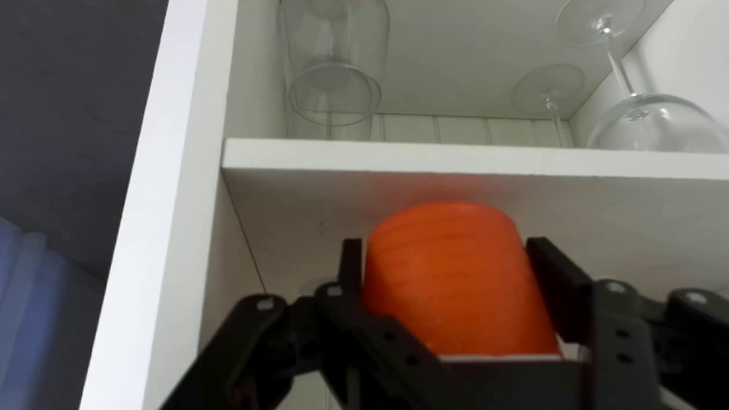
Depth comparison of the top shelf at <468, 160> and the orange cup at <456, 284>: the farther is the top shelf.
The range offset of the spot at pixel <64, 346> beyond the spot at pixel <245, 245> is 3.932 meters.
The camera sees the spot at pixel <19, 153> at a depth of 2.619 meters.
